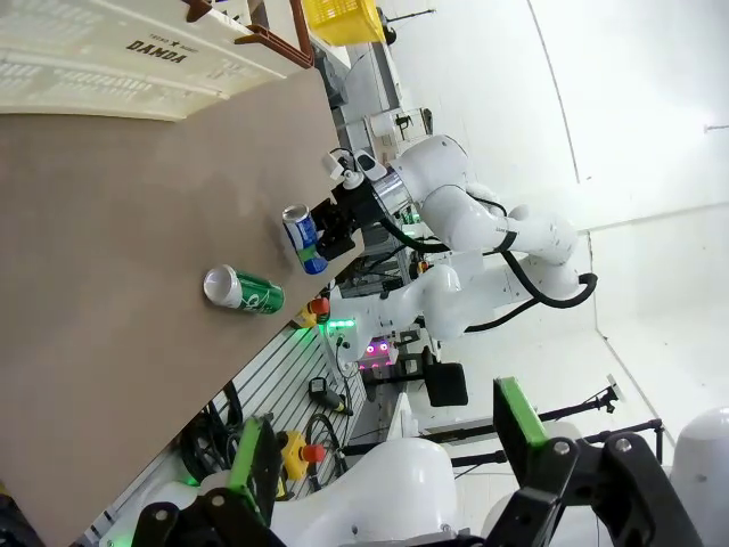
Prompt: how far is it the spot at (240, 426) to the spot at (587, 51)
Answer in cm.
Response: 492.7

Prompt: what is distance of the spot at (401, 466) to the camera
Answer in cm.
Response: 40.9

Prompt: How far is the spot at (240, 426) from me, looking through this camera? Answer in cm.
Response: 69.7

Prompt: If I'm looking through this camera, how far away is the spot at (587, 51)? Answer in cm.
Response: 361.0

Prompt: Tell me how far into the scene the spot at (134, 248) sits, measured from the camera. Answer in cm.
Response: 39.4

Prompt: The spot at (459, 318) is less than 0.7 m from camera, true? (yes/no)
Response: no

